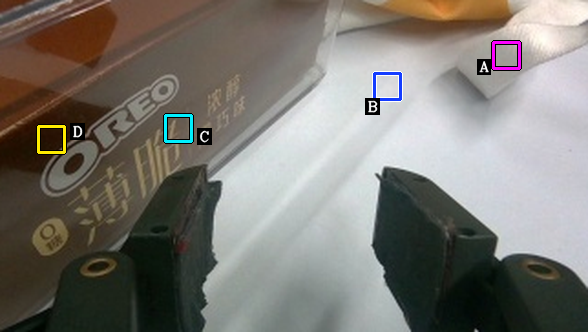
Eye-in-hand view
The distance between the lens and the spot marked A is 17 cm.
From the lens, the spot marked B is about 19 cm away.
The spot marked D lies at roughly 8 cm from the camera.
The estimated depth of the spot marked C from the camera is 11 cm.
